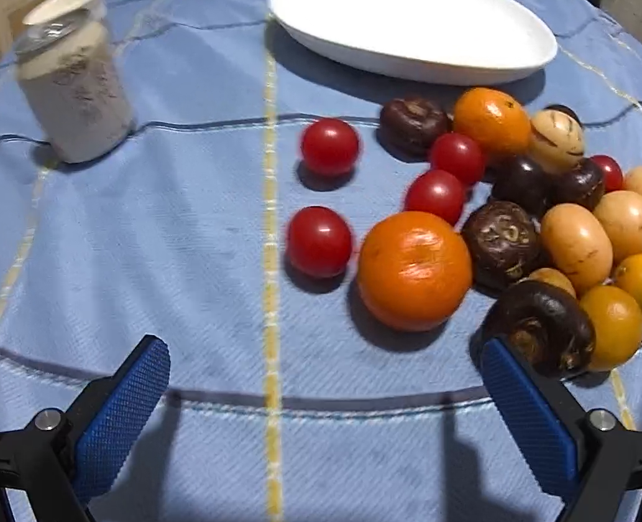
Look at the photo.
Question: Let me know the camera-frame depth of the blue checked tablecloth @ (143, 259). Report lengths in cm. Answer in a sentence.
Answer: In this image, the depth of the blue checked tablecloth @ (143, 259) is roughly 17.3 centimetres.

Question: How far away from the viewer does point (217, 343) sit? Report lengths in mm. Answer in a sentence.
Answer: From the viewpoint of this photo, point (217, 343) is 152 millimetres away.

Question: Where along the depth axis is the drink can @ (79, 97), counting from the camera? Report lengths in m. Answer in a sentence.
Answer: The range from the camera to the drink can @ (79, 97) is 0.173 metres.

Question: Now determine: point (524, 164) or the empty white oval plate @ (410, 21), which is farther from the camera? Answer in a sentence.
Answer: Comparing point (524, 164) with the empty white oval plate @ (410, 21), the object at greater depth is the empty white oval plate @ (410, 21).

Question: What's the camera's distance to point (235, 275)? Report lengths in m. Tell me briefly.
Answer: The distance between the lens and point (235, 275) is 0.169 metres.

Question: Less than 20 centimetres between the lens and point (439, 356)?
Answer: Yes.

